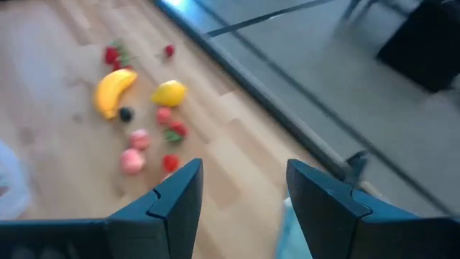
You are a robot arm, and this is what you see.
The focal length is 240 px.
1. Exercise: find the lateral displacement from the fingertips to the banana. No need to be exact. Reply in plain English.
For the fingers to line up with the banana, the hand should shift 0.20 meters to the left.
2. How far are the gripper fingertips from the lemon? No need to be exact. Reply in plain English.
From the fingertips, the distance to the lemon comes to 0.31 meters.
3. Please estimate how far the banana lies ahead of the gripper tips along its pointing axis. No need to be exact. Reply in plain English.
The approach-axis offset between the TCP and the banana is 0.28 meters.
